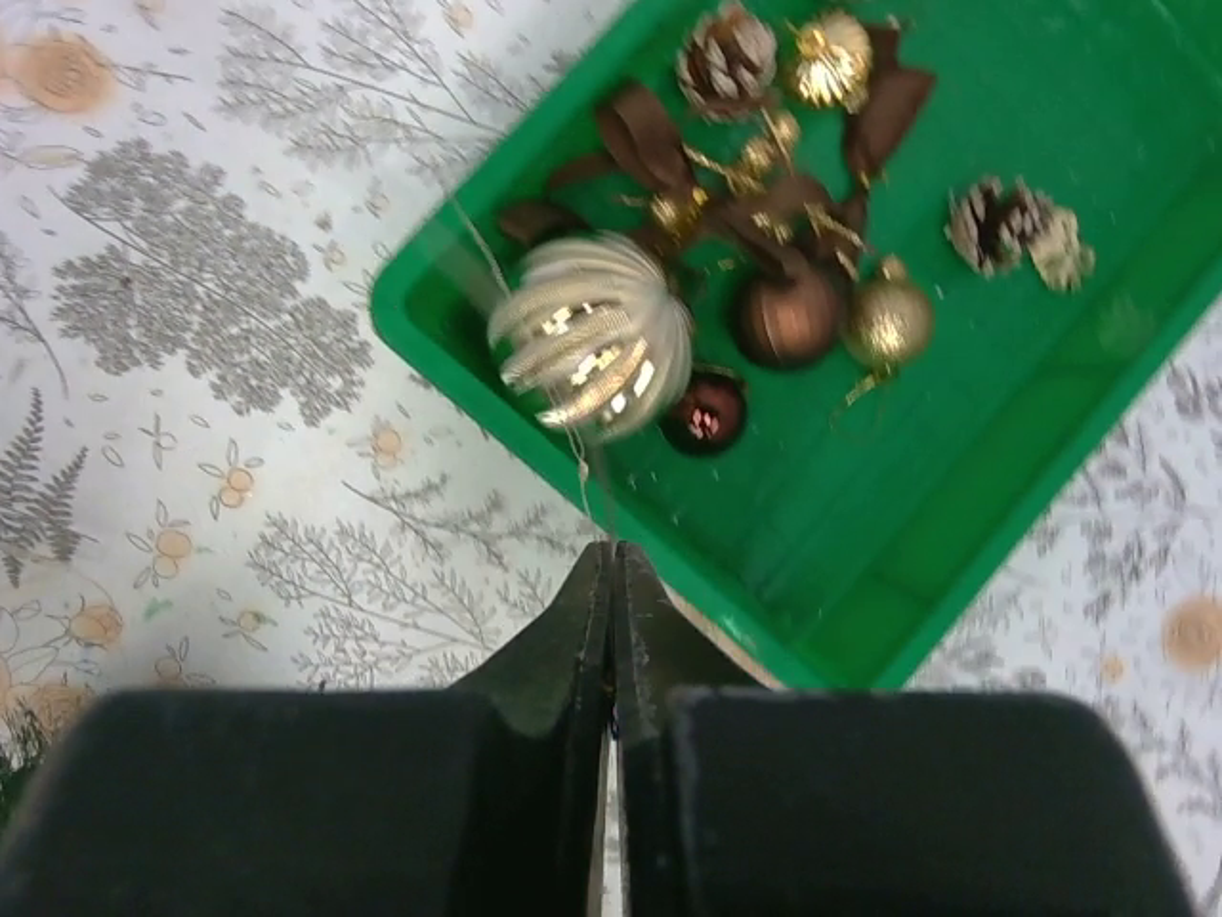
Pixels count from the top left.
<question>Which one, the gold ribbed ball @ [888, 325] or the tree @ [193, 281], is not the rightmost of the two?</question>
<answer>the tree</answer>
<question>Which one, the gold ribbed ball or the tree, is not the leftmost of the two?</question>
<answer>the gold ribbed ball</answer>
